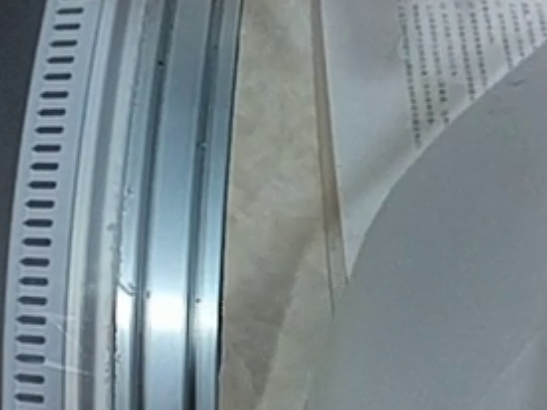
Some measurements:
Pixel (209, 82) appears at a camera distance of 39.3 cm.
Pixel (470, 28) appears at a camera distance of 38.7 cm.
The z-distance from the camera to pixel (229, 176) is 38.0 cm.
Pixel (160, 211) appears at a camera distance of 37.9 cm.
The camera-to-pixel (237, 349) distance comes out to 36.1 cm.
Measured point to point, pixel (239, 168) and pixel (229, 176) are 0.7 cm apart.
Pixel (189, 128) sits 38.8 cm from the camera.
